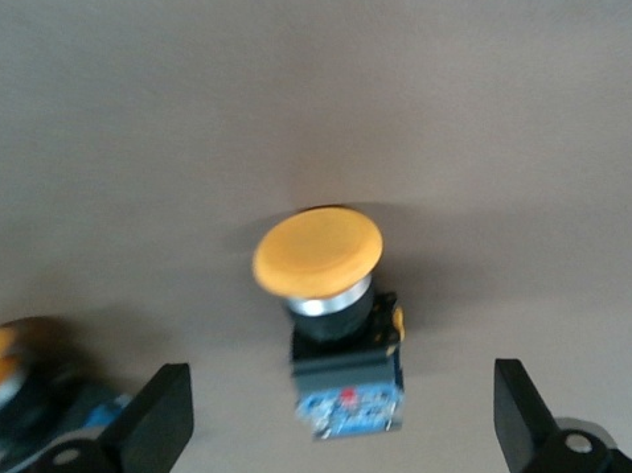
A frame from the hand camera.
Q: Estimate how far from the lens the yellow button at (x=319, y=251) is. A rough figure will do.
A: ~6 in
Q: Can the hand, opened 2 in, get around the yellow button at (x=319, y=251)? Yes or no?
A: yes
